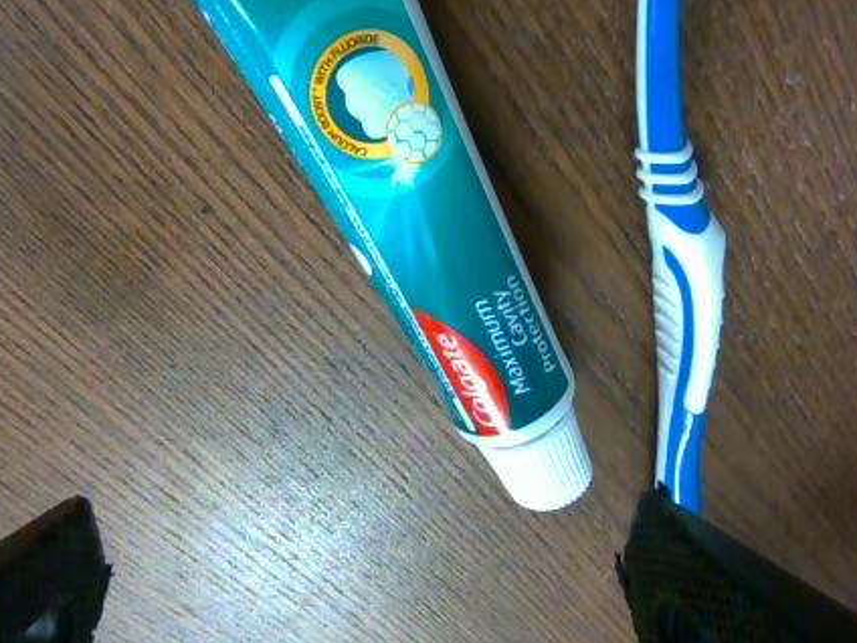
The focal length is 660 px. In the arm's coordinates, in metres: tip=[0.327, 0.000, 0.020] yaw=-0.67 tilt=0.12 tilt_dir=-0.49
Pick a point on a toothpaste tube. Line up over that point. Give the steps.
Toothpaste tube: pixel (389, 197)
Spot straight below the gripper: (346, 406)
Error right in the picture ≈ 0.004 m
Error up in the picture ≈ 0.047 m
Picture right, in the arm's axes = (cos(yaw), sin(yaw)) = (cos(-0.67), sin(-0.67)) = (0.784, -0.621)
Picture up, in the arm's axes = (-sin(yaw), cos(yaw)) = (0.621, 0.784)
Move = error right × picture right + error up × picture up = 0.004 × (0.784, -0.621) + 0.047 × (0.621, 0.784) = (0.032, 0.034) m
Goal = tip + move = (0.327, 0.000) + (0.032, 0.034) = (0.359, 0.034) m
Length of the move = √(0.032² + 0.034²) = 0.047 m
Lined up before moving (within 0.02 m)? 0.047 ≥ 0.02, so no
